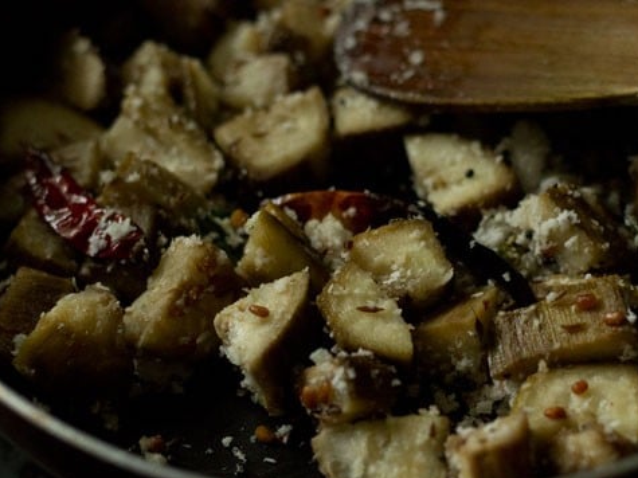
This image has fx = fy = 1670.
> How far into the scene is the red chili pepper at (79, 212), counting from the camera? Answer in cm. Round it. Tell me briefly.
33 centimeters.
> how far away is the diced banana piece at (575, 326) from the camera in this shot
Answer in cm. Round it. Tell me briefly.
30 centimeters.
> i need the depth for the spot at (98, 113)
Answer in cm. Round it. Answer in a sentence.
It's about 37 centimeters away.
